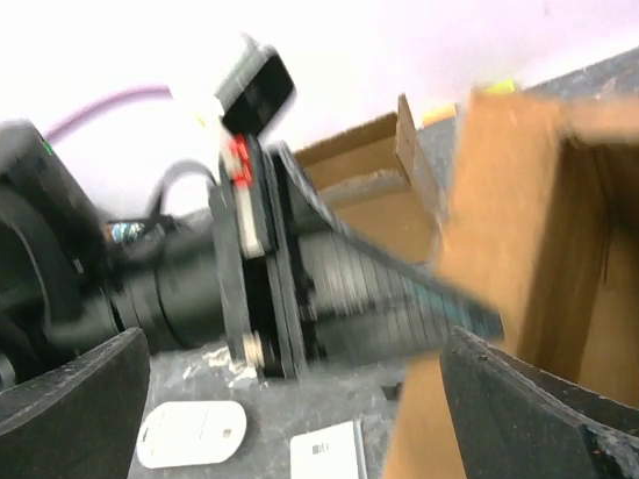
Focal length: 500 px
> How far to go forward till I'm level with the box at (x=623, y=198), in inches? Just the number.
3.7
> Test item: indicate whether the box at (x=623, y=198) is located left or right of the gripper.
right
